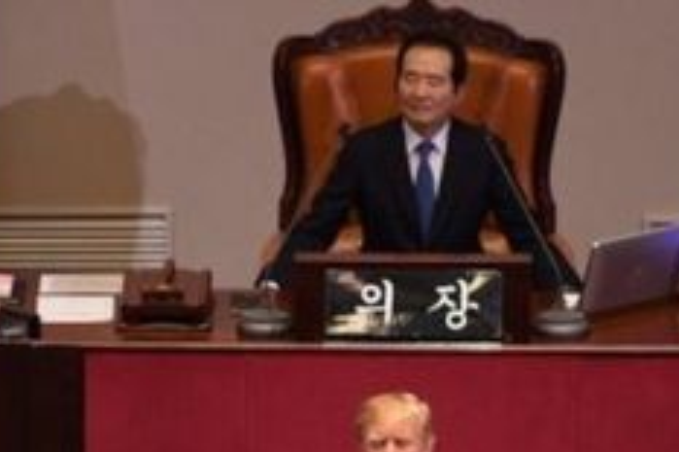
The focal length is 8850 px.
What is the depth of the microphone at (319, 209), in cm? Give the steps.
Edge pixels: (365, 130), (275, 286)
Real span across the line of sight ≈ 42.4 cm
Span in pixels = sqrt((365 - 275)^2 + (286 - 130)^2) = 180 px
Depth = focal length * real span / span in pixels = 8850 * 42.4 / 180 = 2084.7 cm
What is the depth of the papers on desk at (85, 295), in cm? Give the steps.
Edge pixels: (36, 299), (117, 299)
Real span across the line of sight ≈ 16.9 cm
Span in pixels = 117 - 36 = 81 px
Depth = focal length * real span / span in pixels = 8850 * 16.9 / 81 = 1846.5 cm
